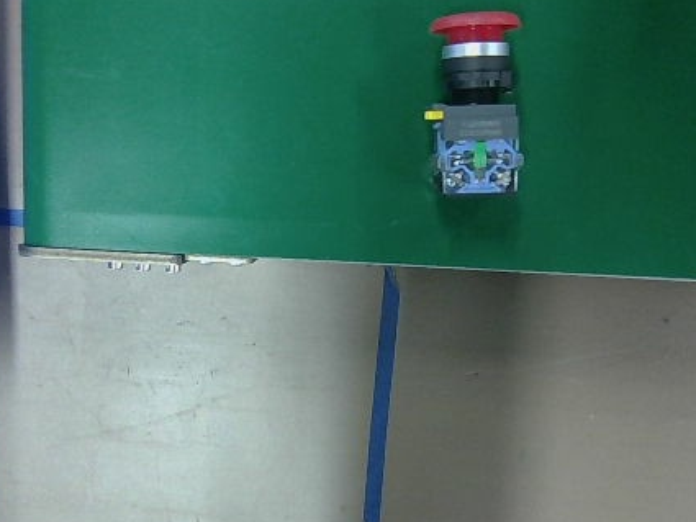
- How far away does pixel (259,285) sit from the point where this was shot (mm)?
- 438 mm
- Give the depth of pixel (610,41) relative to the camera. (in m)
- 0.364 m
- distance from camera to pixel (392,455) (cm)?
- 45.0 cm
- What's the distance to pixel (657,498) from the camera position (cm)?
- 45.7 cm
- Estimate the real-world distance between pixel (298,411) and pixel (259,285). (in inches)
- 3.1 in
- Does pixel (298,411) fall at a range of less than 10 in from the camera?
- no
